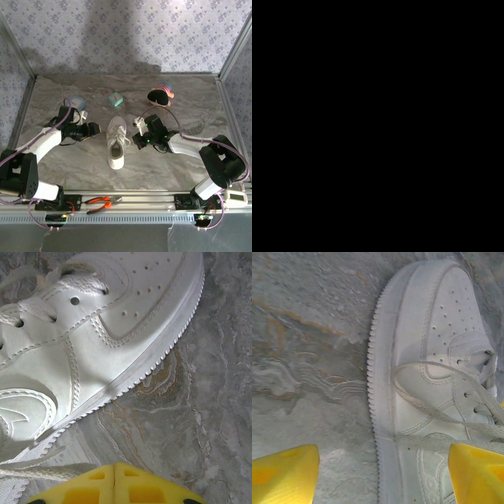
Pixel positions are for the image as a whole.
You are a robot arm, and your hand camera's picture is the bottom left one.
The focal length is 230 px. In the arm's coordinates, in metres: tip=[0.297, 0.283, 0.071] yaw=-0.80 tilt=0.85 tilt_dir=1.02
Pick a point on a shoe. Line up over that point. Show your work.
Shoe: pixel (42, 367)
Spot straight below the gripper: (136, 475)
Offset right in the image ≈ -0.025 m
Offset up in the image ≈ 0.043 m
Image right, in the arm's axes = (cos(yaw), sin(yaw)) = (cos(-0.80), sin(-0.80)) = (0.697, -0.717)
Image up, in the arm's axes = (-sin(yaw), cos(yaw)) = (0.717, 0.697)
Move = offset right × image right + offset up × image up = -0.025 × (0.697, -0.717) + 0.043 × (0.717, 0.697) = (0.013, 0.048) m
Target = tip + move = (0.297, 0.283) + (0.013, 0.048) = (0.310, 0.331) m
Distance to move = √(0.013² + 0.048²) = 0.050 m
Already lined up (within 0.02 m)? 0.050 ≥ 0.02, so no
